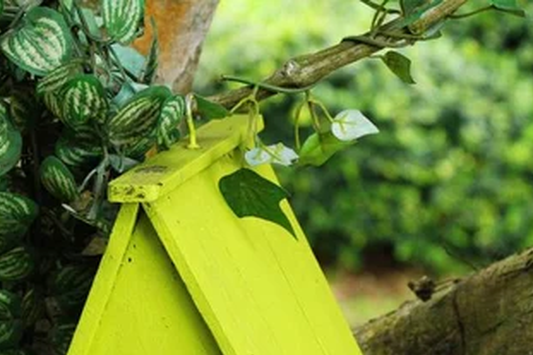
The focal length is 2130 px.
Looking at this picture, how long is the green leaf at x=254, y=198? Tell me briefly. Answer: It's 3.6 cm long.
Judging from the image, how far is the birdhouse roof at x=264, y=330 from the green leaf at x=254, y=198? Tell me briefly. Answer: 5.3 cm
